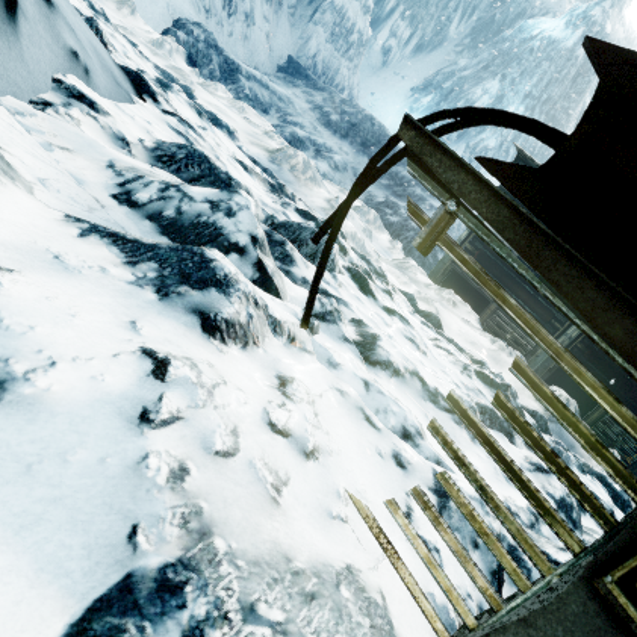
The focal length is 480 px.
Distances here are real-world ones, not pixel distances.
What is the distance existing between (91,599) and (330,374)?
1243 millimetres

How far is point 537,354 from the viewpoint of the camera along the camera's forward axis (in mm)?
11367

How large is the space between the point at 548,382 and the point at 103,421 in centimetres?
1235

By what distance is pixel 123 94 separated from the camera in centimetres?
358

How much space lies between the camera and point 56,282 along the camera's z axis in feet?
3.50

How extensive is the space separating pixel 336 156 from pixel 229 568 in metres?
19.4

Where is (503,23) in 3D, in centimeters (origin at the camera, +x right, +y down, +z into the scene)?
(1485, -2292, 4044)

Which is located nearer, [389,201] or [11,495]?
[11,495]

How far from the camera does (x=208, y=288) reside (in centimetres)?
139

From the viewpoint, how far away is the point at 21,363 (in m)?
0.80

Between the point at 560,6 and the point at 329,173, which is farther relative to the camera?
the point at 560,6

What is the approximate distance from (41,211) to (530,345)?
11887 millimetres

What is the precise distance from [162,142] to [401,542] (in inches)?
104

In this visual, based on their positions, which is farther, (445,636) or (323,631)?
(445,636)

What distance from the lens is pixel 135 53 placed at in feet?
26.3

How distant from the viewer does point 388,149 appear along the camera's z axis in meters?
1.22

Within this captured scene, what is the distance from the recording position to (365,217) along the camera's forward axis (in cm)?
1496

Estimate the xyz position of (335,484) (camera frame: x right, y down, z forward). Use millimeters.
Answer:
(44, 417, 1158)

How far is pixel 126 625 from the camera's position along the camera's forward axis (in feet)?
1.76

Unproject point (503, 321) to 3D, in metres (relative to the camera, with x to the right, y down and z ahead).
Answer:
(4.69, 0.12, 11.87)

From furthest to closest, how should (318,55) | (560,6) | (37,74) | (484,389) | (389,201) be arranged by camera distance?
1. (560,6)
2. (318,55)
3. (389,201)
4. (484,389)
5. (37,74)

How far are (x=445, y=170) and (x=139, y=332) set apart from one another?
28.1 inches

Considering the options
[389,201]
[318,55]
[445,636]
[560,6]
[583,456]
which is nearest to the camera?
[445,636]
